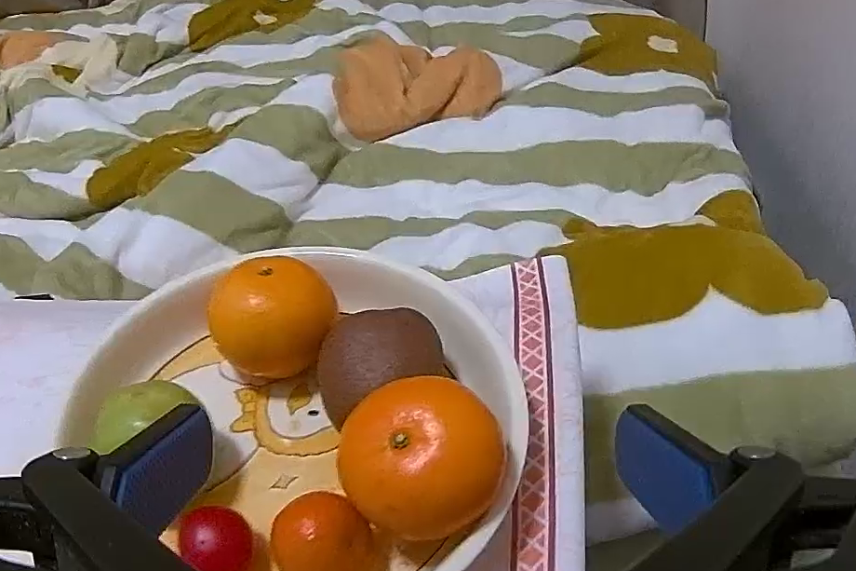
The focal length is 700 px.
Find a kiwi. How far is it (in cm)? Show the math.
Location: (377, 354)
Opposite edges: (317, 382), (435, 328)
Span in the image = sqrt((435 - 317)^2 + (382 - 328)^2) = 130 px
Real span: about 5.3 cm
Depth = focal length * real span / span in the image = 700 * 5.3 / 130 = 28.5 cm
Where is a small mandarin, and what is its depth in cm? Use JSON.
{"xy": [321, 543], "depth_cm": 22.0}
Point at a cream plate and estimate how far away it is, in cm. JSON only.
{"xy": [474, 346], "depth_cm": 29.4}
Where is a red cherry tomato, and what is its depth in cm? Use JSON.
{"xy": [214, 543], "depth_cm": 22.7}
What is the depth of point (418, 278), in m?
0.318
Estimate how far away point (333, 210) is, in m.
0.737
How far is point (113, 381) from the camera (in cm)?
29.8
